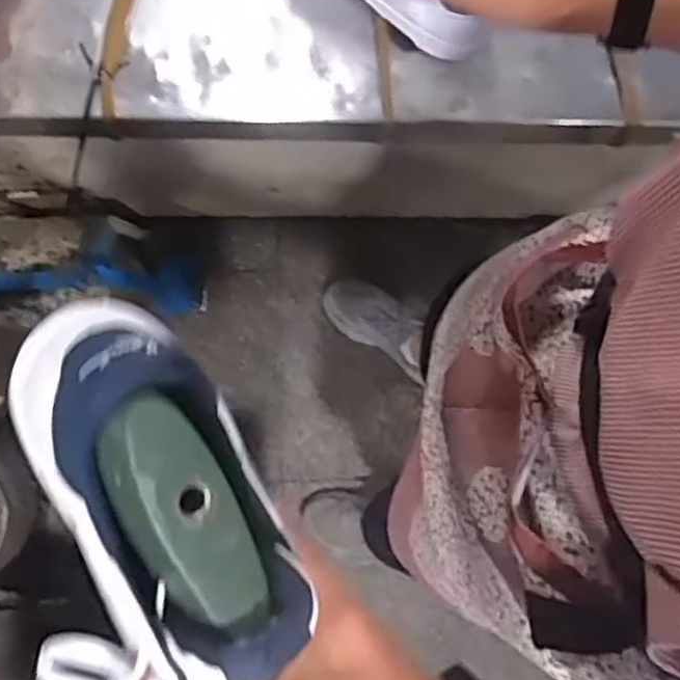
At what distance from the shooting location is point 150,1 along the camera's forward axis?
2.108 feet

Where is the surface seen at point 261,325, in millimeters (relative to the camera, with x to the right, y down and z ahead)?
(-161, -45, 1379)

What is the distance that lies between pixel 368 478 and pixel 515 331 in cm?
92.3

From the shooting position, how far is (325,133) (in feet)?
2.227

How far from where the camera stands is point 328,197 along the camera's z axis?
120.4cm

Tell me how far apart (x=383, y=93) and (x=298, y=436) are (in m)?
0.829

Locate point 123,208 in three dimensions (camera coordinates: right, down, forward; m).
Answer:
(-0.404, -0.250, 1.236)

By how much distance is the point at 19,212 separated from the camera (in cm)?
121.6

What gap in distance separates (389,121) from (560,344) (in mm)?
280

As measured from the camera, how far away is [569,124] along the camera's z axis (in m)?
0.709

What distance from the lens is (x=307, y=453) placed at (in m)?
1.391

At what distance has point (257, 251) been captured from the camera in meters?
1.392

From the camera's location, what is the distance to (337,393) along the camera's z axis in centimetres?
140.2

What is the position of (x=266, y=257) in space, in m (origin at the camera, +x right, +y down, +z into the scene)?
(-0.156, -0.180, 1.406)

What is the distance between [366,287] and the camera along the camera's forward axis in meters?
1.365
